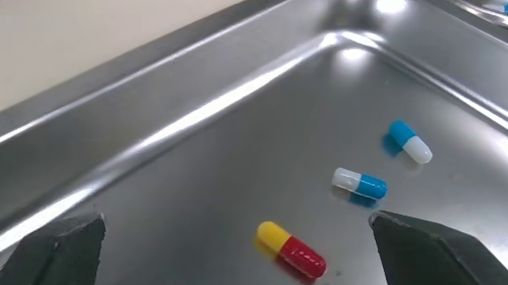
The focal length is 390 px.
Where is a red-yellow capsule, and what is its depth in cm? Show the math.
Location: (289, 248)
Opposite edges: (259, 227), (323, 272)
Apparent size = sqrt((323 - 259)^2 + (272 - 227)^2) = 78 px
Actual size: about 2.4 cm
Depth = focal length * actual size / apparent size = 390 * 2.4 / 78 = 12.0 cm
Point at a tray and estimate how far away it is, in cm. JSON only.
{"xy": [217, 131], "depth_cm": 15.5}
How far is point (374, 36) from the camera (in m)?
0.195
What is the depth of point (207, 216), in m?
0.131
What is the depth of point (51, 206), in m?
0.127
